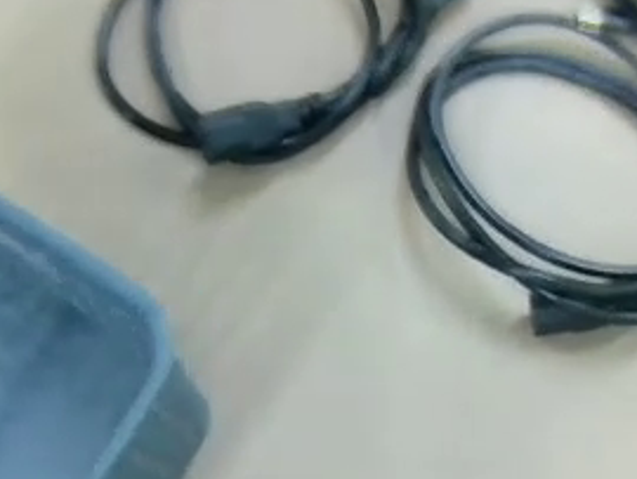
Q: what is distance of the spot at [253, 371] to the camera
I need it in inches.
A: 14.8 inches
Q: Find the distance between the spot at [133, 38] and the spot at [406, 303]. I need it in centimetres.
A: 20.2 centimetres
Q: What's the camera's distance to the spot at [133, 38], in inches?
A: 17.4 inches
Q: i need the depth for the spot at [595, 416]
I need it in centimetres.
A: 35.9 centimetres
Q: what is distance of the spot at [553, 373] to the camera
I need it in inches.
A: 14.5 inches
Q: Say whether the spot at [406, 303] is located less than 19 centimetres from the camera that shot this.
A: Nope
